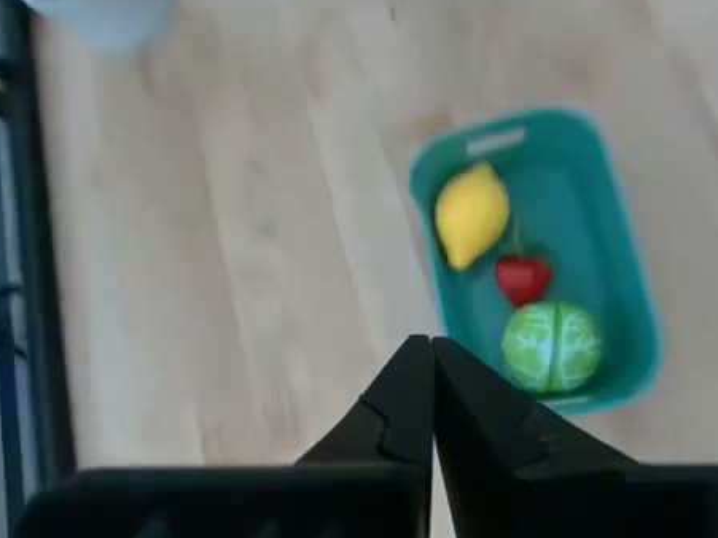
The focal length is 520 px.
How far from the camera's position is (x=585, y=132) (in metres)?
0.263

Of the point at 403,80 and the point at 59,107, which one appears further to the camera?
the point at 59,107

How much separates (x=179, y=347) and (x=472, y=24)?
0.307 m

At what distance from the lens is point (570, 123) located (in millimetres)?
266

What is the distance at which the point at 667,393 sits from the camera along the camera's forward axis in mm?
262

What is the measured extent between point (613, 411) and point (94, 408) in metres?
0.363

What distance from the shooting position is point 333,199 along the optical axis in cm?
35.9

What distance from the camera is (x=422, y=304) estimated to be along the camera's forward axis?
32.2cm

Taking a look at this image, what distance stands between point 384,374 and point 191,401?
1.044 feet

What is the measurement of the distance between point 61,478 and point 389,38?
400mm

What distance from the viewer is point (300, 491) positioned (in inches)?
1.39

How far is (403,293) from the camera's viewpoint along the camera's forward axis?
1.076ft

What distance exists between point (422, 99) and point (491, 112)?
48mm

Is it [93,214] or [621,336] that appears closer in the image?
[621,336]

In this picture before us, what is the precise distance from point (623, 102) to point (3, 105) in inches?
20.38

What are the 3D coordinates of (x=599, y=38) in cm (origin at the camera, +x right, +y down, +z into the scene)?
(15.0, -14.3, 31.2)

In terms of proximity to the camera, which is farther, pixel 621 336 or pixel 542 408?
pixel 621 336

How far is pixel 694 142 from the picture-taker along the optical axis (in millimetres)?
281

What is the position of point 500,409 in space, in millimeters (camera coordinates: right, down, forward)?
(20, 20, 71)

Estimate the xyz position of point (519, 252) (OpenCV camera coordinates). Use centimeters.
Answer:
(9.5, -1.0, 30.0)

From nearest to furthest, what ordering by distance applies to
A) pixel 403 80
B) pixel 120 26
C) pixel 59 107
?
pixel 403 80 → pixel 120 26 → pixel 59 107

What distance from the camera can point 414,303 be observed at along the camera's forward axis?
32.4 centimetres

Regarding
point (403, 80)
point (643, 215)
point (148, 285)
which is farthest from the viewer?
point (148, 285)
